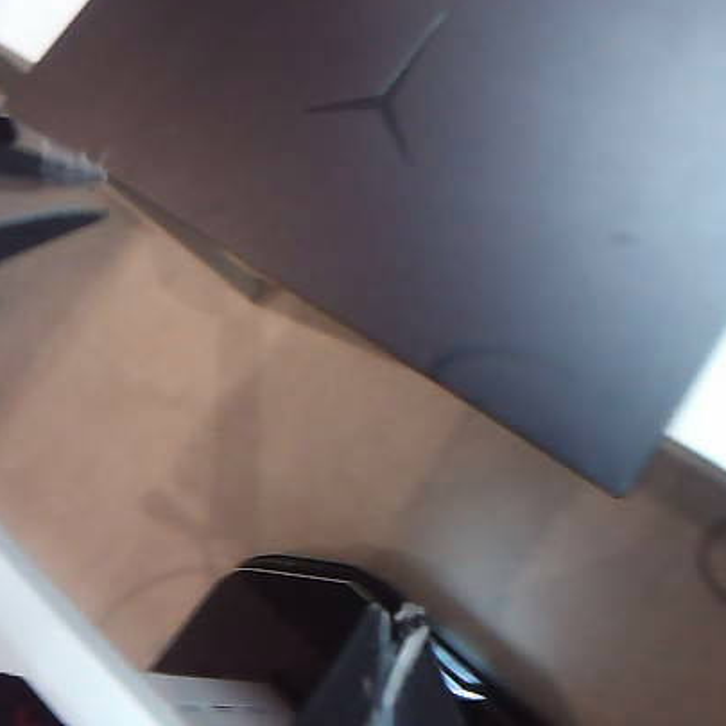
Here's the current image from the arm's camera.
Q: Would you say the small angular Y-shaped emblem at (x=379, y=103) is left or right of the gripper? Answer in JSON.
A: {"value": "left"}
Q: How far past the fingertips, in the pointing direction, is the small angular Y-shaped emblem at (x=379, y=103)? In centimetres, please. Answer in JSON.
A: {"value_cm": 29.7}
